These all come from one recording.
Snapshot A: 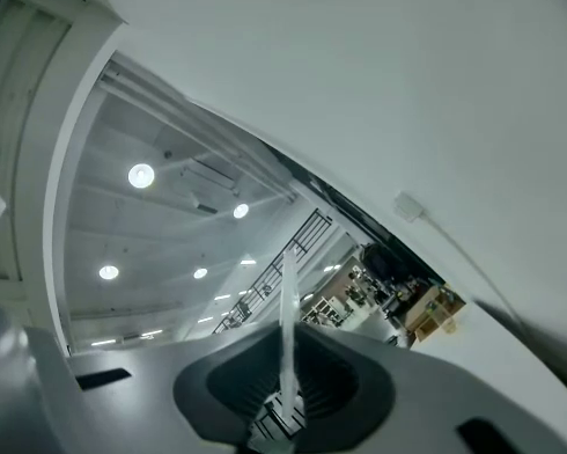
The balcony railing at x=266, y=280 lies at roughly 6.43 metres from the camera.
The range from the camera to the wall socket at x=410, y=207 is 0.44 metres.
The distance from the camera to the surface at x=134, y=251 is 4.20 metres.
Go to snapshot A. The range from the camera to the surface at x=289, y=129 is 0.74 metres.
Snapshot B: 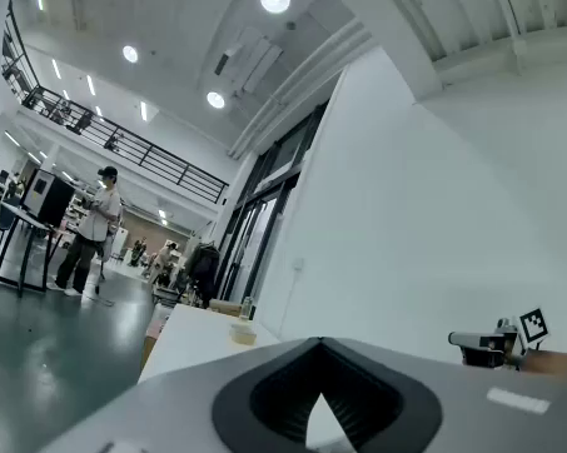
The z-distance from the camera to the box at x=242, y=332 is 0.81 metres.
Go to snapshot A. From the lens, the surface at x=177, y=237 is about 4.95 metres away.
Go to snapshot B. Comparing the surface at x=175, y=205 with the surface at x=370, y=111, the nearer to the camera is the surface at x=370, y=111.
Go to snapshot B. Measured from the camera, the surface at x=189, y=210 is 5.65 metres away.
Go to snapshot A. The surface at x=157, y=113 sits 2.43 metres from the camera.
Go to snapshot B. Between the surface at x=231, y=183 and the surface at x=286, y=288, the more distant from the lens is the surface at x=231, y=183.
